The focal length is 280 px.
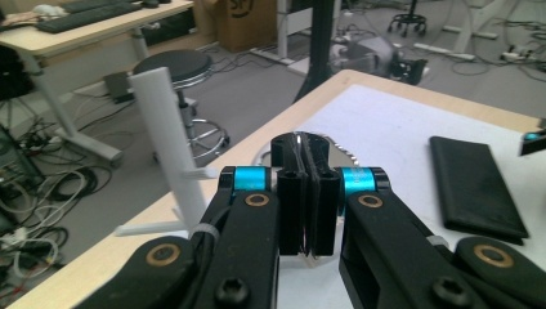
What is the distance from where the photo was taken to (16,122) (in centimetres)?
172.0

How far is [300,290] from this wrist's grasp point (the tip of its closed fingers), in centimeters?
24.2

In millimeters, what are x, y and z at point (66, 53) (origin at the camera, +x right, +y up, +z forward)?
(-1037, 507, 1388)

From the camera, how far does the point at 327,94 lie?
0.682 metres

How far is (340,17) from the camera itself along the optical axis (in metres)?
3.252

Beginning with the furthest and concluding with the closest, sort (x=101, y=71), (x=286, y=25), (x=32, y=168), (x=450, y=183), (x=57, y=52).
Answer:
(x=286, y=25) > (x=101, y=71) > (x=32, y=168) > (x=57, y=52) > (x=450, y=183)

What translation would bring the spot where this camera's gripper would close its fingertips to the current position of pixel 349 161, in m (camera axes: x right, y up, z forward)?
(0.082, -0.001, 0.222)

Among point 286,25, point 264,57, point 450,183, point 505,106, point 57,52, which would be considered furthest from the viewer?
point 264,57

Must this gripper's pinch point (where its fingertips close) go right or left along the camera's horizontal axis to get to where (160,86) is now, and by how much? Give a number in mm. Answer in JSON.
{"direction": "left", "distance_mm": 70}

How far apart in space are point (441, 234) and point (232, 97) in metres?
1.734

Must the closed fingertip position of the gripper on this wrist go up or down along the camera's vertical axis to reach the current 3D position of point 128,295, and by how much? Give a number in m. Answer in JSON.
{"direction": "down", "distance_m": 0.017}

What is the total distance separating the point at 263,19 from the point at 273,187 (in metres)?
2.782

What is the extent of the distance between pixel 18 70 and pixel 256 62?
5.679 feet

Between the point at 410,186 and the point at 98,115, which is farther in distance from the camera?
the point at 98,115

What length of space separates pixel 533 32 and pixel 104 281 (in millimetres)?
3879

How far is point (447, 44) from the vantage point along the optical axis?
8.413 ft

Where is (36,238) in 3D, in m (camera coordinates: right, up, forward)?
(-0.953, -0.339, 1.117)

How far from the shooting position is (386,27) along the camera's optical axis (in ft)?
9.712

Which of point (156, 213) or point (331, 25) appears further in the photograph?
point (331, 25)

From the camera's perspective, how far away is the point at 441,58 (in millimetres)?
2338

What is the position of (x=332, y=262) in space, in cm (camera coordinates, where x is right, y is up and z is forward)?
(7.1, -12.8, 33.3)

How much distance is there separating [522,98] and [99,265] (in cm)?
241.8

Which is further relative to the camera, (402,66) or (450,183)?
(402,66)

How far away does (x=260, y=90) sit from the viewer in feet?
6.582

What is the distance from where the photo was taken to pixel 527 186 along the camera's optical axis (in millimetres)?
417

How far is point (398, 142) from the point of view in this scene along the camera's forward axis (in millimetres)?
504

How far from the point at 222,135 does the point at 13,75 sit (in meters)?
1.680
